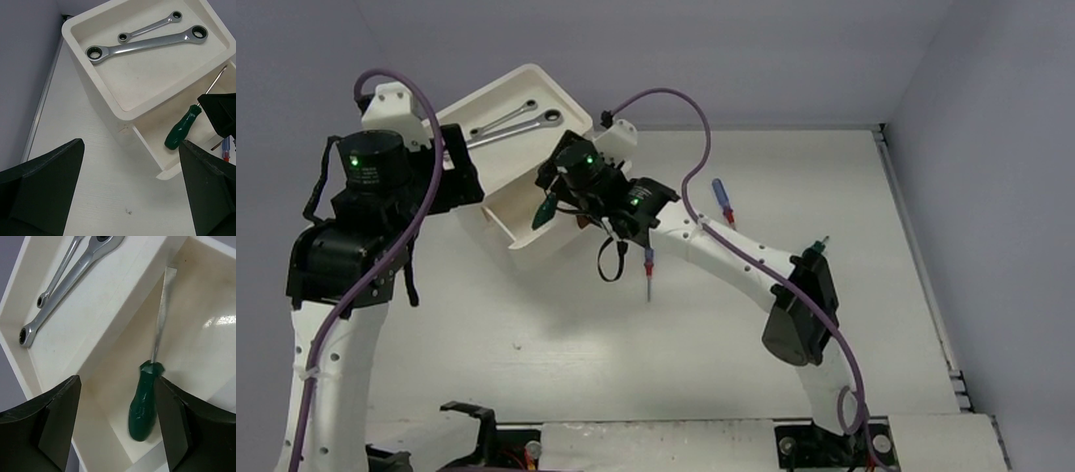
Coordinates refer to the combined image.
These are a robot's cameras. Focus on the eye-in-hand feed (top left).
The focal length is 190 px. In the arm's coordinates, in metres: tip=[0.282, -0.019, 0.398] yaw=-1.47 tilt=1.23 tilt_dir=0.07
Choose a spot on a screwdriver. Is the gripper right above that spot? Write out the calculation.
Screwdriver: at (182, 130)
Going straight down, the gripper lands at: (122, 175)
Offset right in the picture ≈ 0.105 m
Offset up in the picture ≈ 0.071 m
Picture right, in the arm's axes = (cos(yaw), sin(yaw)) = (cos(-1.47), sin(-1.47)) = (0.101, -0.995)
Picture up, in the arm's axes = (-sin(yaw), cos(yaw)) = (0.995, 0.101)
Move = offset right * picture right + offset up * picture up = 0.105 * (0.101, -0.995) + 0.071 * (0.995, 0.101) = (0.081, -0.097) m
New position = tip + move = (0.282, -0.019) + (0.081, -0.097) = (0.363, -0.116) m
Length of the move = sqrt(0.081^2 + (-0.097)^2) = 0.126 m
Lined up (within 0.02 m)? 0.126 >= 0.02, so no
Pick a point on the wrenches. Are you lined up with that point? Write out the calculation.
Wrenches: at (145, 44)
Going straight down, the gripper lands at: (122, 175)
Offset right in the picture ≈ 0.029 m
Offset up in the picture ≈ 0.213 m
Picture right, in the arm's axes = (cos(yaw), sin(yaw)) = (cos(-1.47), sin(-1.47)) = (0.101, -0.995)
Picture up, in the arm's axes = (-sin(yaw), cos(yaw)) = (0.995, 0.101)
Move = offset right * picture right + offset up * picture up = 0.029 * (0.101, -0.995) + 0.213 * (0.995, 0.101) = (0.215, -0.007) m
New position = tip + move = (0.282, -0.019) + (0.215, -0.007) = (0.497, -0.026) m
Length of the move = sqrt(0.215^2 + (-0.007)^2) = 0.215 m
Lined up (within 0.02 m)? 0.215 >= 0.02, so no
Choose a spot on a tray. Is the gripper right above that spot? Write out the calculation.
Tray: at (214, 29)
Going straight down, the gripper lands at: (122, 175)
Offset right in the picture ≈ 0.161 m
Offset up in the picture ≈ 0.255 m
Picture right, in the arm's axes = (cos(yaw), sin(yaw)) = (cos(-1.47), sin(-1.47)) = (0.101, -0.995)
Picture up, in the arm's axes = (-sin(yaw), cos(yaw)) = (0.995, 0.101)
Move = offset right * picture right + offset up * picture up = 0.161 * (0.101, -0.995) + 0.255 * (0.995, 0.101) = (0.270, -0.134) m
New position = tip + move = (0.282, -0.019) + (0.270, -0.134) = (0.552, -0.153) m
Length of the move = sqrt(0.270^2 + (-0.134)^2) = 0.301 m
Lined up (within 0.02 m)? 0.301 >= 0.02, so no
